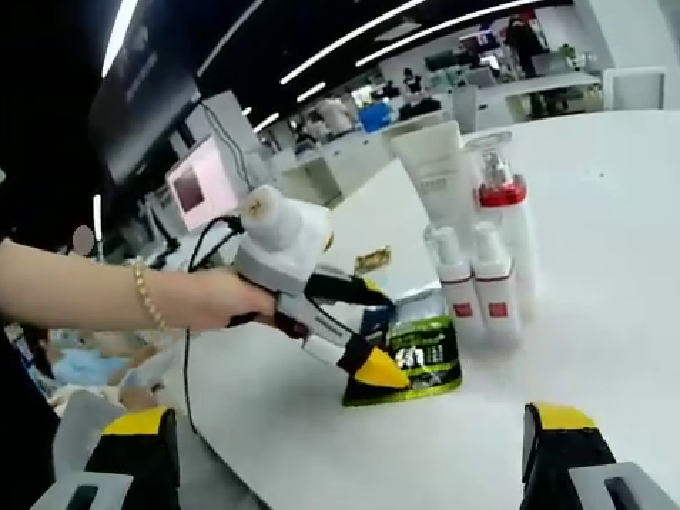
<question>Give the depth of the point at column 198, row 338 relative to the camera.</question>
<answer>59.2 cm</answer>
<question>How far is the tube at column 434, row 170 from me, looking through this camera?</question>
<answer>22.9 cm</answer>
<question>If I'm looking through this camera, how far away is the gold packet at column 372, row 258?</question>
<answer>50.4 cm</answer>
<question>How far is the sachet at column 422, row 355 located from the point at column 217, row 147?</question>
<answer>70.7 cm</answer>
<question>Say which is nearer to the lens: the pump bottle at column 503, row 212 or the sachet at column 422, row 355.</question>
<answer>the pump bottle</answer>
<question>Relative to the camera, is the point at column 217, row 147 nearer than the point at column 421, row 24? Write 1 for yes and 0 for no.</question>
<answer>1</answer>
